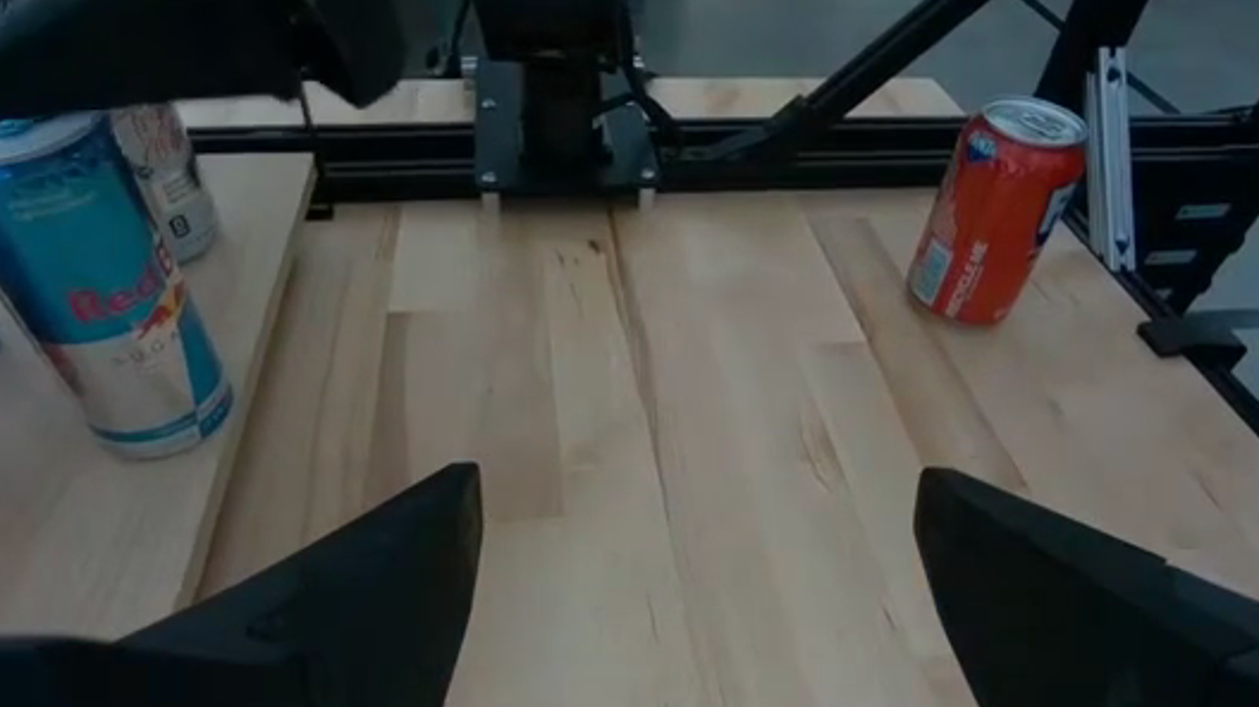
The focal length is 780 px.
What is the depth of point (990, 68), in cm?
270.7
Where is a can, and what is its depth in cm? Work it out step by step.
Pixel: (1018, 154)
Edge pixels: (956, 318), (1043, 101)
Apparent size = √((1043 - 956)² + (318 - 101)²) = 234 px
Real size ≈ 12.6 cm
Distance from the camera = focal length × real size / apparent size = 780 × 12.6 / 234 = 42.0 cm
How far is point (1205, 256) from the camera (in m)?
0.649
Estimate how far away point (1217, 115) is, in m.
0.653
